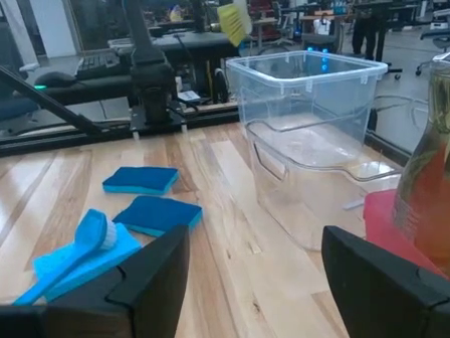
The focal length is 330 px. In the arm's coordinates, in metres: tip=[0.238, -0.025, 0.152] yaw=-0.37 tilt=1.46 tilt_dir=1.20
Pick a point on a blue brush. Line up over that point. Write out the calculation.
Blue brush: pixel (96, 229)
Where the gripper would land: below the image
Gap right in the image ~ -0.161 m
Gap up in the image ~ 0.207 m
Image right, in the arm's axes = (cos(yaw), sin(yaw)) = (cos(-0.37), sin(-0.37)) = (0.932, -0.362)
Image up, in the arm's axes = (-sin(yaw), cos(yaw)) = (0.362, 0.932)
Move = gap right * image right + gap up * image up = -0.161 * (0.932, -0.362) + 0.207 * (0.362, 0.932) = (-0.075, 0.251) m
Target = tip + move = (0.238, -0.025) + (-0.075, 0.251) = (0.163, 0.226) m
Length of the move = sqrt((-0.075)**2 + 0.251**2) = 0.262 m
Lined up to begin with (within 0.02 m)? 0.262 >= 0.02, so no
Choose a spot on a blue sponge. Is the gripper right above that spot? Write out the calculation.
Blue sponge: pixel (155, 214)
Where the gripper would land: below the image
Gap right in the image ~ -0.111 m
Gap up in the image ~ 0.270 m
Image right, in the arm's axes = (cos(yaw), sin(yaw)) = (cos(-0.37), sin(-0.37)) = (0.932, -0.362)
Image up, in the arm's axes = (-sin(yaw), cos(yaw)) = (0.362, 0.932)
Move = gap right * image right + gap up * image up = -0.111 * (0.932, -0.362) + 0.270 * (0.362, 0.932) = (-0.006, 0.292) m
Target = tip + move = (0.238, -0.025) + (-0.006, 0.292) = (0.232, 0.267) m
Length of the move = sqrt((-0.006)**2 + 0.292**2) = 0.292 m
Lined up (within 0.02 m)? 0.292 >= 0.02, so no
